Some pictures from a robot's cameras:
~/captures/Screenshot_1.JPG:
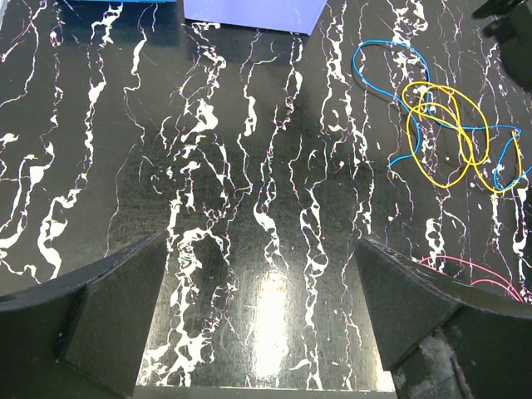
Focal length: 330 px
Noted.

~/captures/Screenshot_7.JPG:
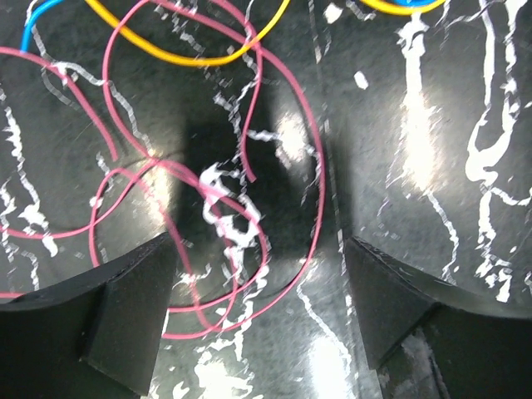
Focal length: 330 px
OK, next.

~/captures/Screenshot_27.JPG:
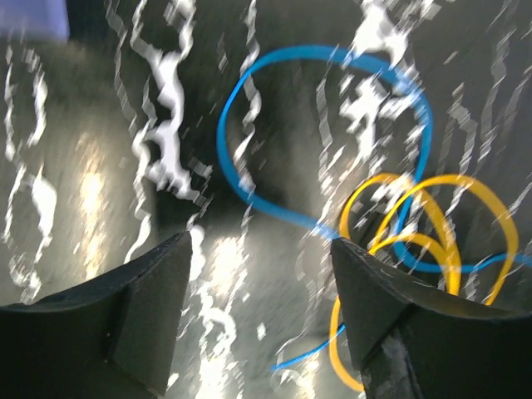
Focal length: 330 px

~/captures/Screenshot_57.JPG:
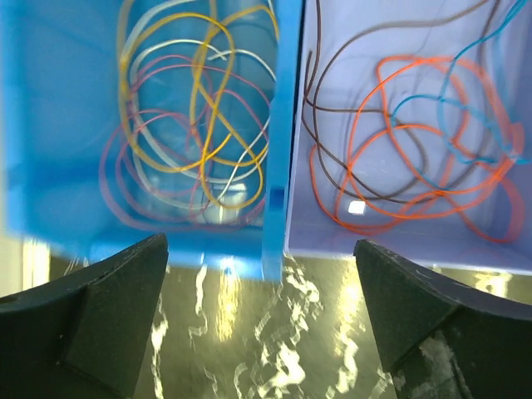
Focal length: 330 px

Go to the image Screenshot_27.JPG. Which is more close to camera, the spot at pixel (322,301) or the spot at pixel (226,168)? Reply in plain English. That would be the spot at pixel (226,168).
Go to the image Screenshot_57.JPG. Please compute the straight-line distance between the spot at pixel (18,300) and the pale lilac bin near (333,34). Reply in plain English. Around 0.245 m, point to point.
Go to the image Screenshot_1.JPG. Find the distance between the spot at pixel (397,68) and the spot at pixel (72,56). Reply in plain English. Roughly 0.414 m.
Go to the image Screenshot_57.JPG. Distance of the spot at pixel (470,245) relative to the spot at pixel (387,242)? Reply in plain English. Somewhere around 0.061 m.
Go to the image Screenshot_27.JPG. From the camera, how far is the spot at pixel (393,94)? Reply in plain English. I'd estimate 0.168 m.
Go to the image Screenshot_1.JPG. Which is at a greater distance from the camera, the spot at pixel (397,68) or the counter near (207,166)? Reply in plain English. the spot at pixel (397,68)
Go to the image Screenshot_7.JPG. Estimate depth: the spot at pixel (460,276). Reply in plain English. 0.174 m from the camera.
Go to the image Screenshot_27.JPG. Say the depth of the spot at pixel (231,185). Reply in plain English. It's roughly 0.163 m from the lens.
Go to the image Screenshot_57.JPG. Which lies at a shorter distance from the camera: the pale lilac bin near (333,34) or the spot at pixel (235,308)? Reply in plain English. That would be the pale lilac bin near (333,34).
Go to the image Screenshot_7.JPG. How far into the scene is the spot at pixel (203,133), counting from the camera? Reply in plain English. Looks like 0.147 m.
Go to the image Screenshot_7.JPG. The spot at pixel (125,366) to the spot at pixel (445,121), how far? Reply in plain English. Straight line: 0.164 m.
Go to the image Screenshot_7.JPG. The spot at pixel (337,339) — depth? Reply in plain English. About 0.180 m.
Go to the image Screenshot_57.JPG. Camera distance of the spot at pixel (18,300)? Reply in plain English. Maybe 0.067 m.
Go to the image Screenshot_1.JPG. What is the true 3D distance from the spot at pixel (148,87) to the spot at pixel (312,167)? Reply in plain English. Close to 0.216 m.
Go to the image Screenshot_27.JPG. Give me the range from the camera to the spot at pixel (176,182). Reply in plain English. 0.156 m.
